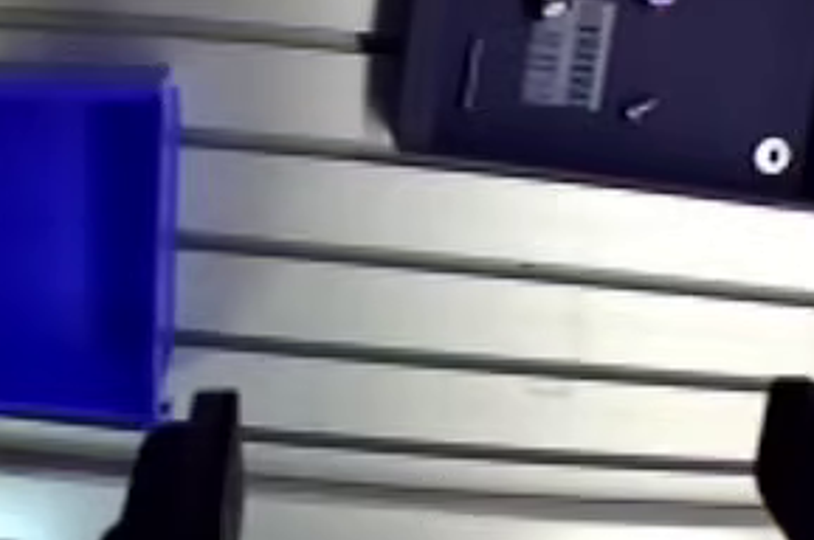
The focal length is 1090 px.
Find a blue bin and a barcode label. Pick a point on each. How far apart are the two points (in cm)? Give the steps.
Blue bin: pixel (43, 139), depth: about 48.6 cm
Barcode label: pixel (567, 46), depth: about 46.7 cm
Offset across the image: about 24.1 cm
Depth offset = 48.6 - 46.7 = 1.9 cm
Distance = sqrt(offset across the image^2 + depth offset^2) = sqrt(24.1^2 + 1.9^2) = 24.2 cm
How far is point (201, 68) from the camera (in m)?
0.479
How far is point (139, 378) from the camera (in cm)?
51.0
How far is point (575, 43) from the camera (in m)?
0.467
